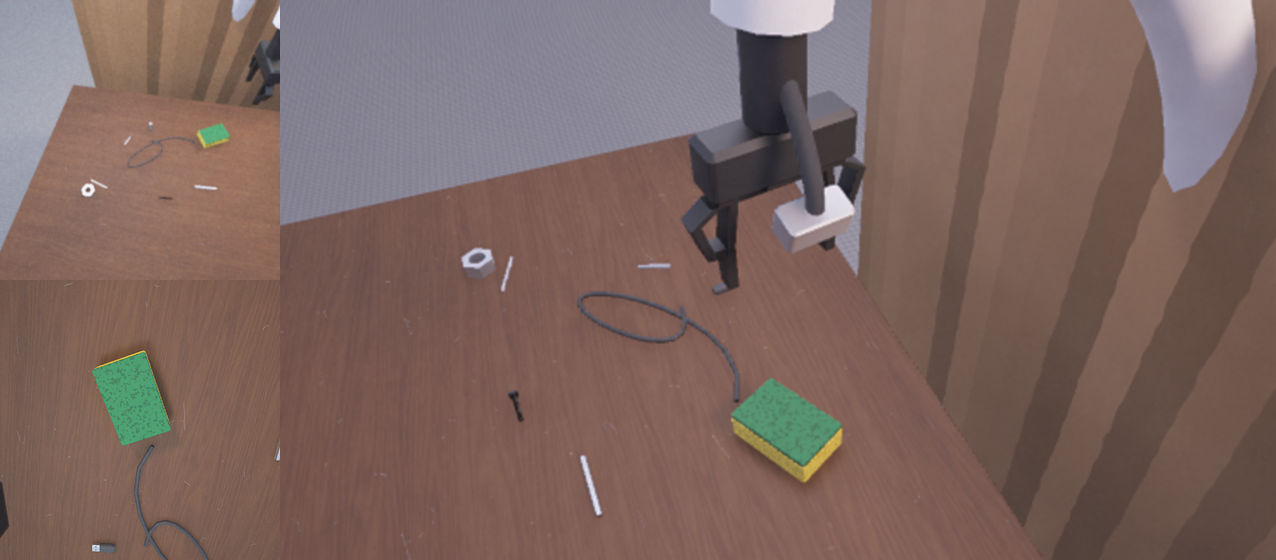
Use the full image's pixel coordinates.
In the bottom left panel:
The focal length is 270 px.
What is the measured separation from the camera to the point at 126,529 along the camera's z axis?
1.442 feet

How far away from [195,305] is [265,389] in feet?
0.478

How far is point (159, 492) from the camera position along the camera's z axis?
41.7 cm

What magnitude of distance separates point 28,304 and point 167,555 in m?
0.425

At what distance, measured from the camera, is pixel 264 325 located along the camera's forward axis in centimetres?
33.9

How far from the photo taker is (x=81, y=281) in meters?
0.331

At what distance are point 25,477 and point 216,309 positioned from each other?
0.355m

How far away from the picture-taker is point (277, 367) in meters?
0.354

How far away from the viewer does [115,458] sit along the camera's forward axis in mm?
402

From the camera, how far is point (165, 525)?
43.6 centimetres

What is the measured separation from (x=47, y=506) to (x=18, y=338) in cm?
24.8

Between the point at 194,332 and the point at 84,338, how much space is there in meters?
0.140

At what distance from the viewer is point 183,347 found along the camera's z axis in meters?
0.350

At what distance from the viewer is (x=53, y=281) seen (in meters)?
0.332

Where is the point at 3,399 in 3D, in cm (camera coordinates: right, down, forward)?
(-18.5, -2.8, 37.9)

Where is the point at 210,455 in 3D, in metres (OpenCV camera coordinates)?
(0.104, 0.052, 0.396)

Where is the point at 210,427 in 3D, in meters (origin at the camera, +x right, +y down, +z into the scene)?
(0.099, 0.011, 0.383)

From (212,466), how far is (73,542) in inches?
10.08
